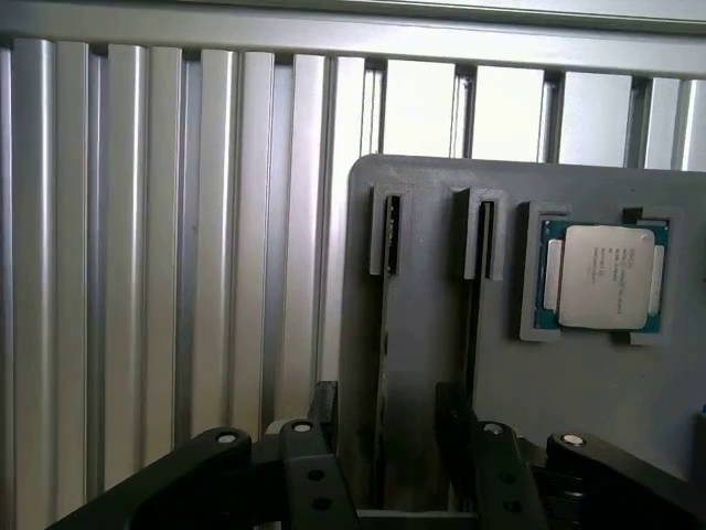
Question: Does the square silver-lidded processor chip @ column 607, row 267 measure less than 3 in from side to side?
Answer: yes

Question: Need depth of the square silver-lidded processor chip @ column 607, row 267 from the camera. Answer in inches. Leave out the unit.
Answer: 6.9

